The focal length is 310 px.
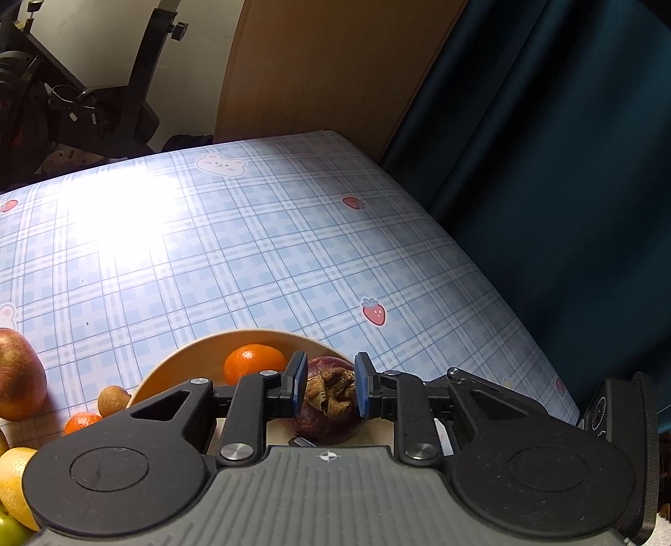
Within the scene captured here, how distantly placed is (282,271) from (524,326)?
0.340m

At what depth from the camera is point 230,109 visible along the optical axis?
0.436 metres

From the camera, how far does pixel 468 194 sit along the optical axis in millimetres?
458

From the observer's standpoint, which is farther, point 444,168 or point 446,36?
point 444,168

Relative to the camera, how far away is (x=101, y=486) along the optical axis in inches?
1.49

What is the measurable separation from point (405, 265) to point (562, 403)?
11.01 inches

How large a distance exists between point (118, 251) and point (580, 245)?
0.511 m

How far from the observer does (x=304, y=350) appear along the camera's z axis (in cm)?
21.4

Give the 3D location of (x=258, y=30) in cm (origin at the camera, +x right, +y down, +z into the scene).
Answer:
(-10.5, -36.4, 33.4)

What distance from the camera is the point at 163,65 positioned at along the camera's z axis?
0.750 m

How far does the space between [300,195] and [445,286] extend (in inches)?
7.86

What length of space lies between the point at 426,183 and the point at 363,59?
0.807 ft

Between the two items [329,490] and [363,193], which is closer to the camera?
[329,490]

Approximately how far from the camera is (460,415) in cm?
7.6

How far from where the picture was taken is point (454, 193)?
475 millimetres

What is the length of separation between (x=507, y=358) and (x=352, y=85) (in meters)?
0.453

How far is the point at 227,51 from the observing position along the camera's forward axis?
0.774 m

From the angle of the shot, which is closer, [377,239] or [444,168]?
[377,239]

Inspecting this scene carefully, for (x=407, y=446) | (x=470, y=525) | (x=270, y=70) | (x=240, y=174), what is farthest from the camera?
(x=270, y=70)

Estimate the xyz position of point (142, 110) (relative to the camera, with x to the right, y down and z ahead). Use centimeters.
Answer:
(-53.4, -48.4, 66.5)

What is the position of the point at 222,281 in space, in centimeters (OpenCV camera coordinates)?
(-9.2, 0.0, 25.3)

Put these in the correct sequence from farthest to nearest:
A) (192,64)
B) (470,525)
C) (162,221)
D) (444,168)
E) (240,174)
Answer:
(192,64) → (444,168) → (240,174) → (162,221) → (470,525)

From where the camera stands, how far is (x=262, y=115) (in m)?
0.456
